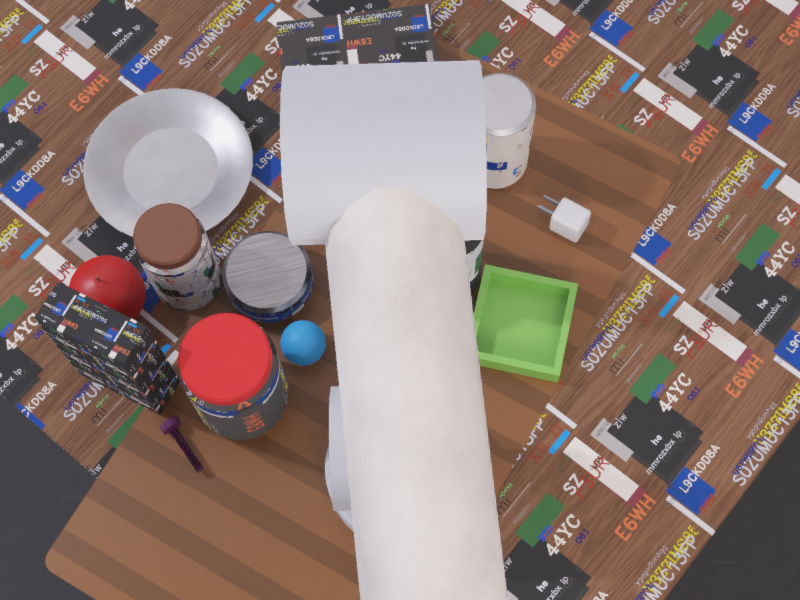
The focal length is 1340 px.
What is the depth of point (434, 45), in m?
1.37
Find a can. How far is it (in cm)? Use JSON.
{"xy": [507, 127], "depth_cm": 123.0}
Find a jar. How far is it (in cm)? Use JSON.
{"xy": [177, 256], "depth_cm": 119.5}
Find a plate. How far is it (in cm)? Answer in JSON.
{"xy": [168, 158], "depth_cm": 135.8}
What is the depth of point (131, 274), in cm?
126.1
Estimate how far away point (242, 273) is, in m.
1.28
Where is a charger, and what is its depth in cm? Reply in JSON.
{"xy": [567, 218], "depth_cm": 129.6}
